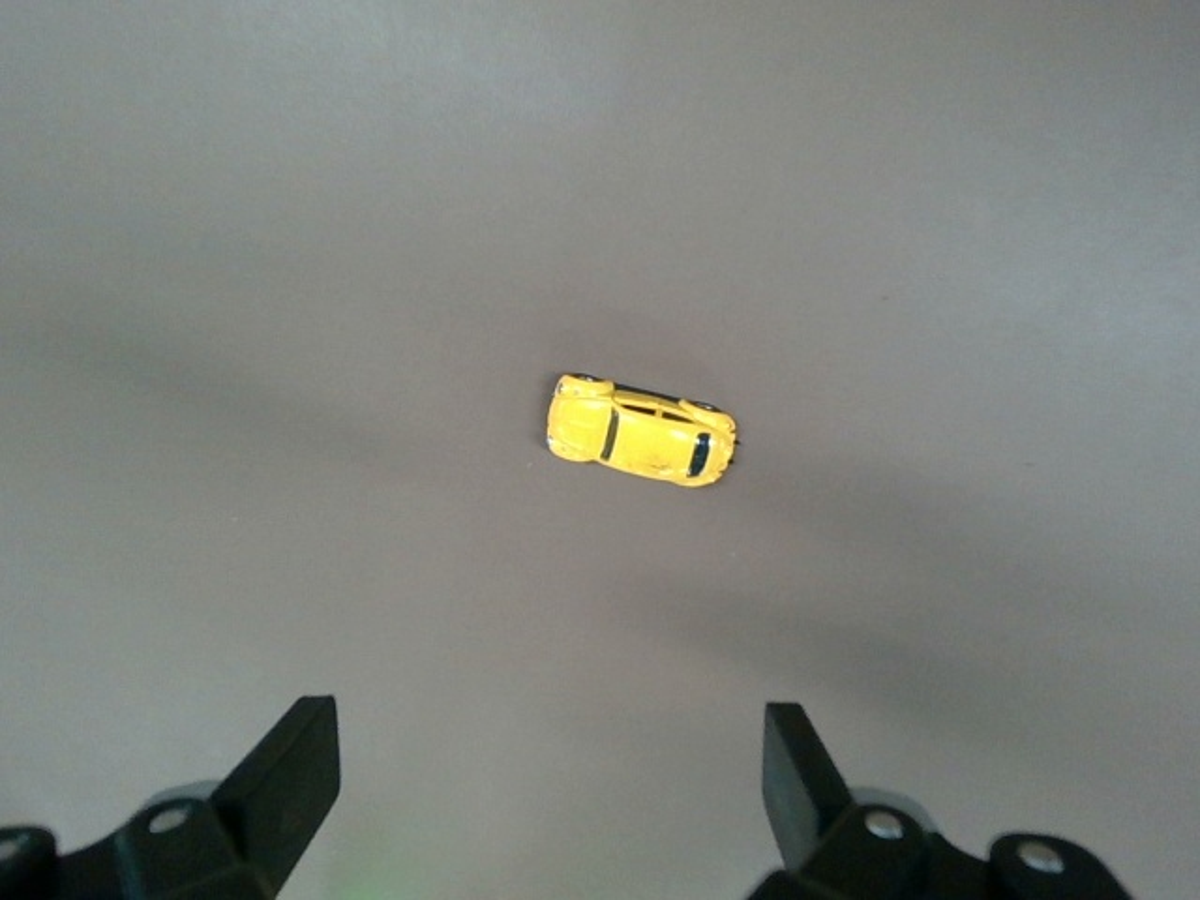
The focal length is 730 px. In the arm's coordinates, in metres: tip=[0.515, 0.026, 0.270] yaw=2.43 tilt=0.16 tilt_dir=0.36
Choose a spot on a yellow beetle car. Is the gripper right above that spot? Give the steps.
Yellow beetle car: pixel (630, 430)
Spot straight below the gripper: (613, 450)
Error right in the picture ≈ 0.009 m
Error up in the picture ≈ 0.011 m
Picture right, in the arm's axes = (cos(yaw), sin(yaw)) = (cos(2.43), sin(2.43)) = (-0.757, 0.653)
Picture up, in the arm's axes = (-sin(yaw), cos(yaw)) = (-0.653, -0.757)
Move = error right * picture right + error up * picture up = 0.009 * (-0.757, 0.653) + 0.011 * (-0.653, -0.757) = (-0.014, -0.002) m
Goal = tip + move = (0.515, 0.026) + (-0.014, -0.002) = (0.501, 0.024) m
Distance to move = sqrt((-0.014)^2 + (-0.002)^2) = 0.014 m
Lined up (within 0.02 m)? 0.014 < 0.02, so yes
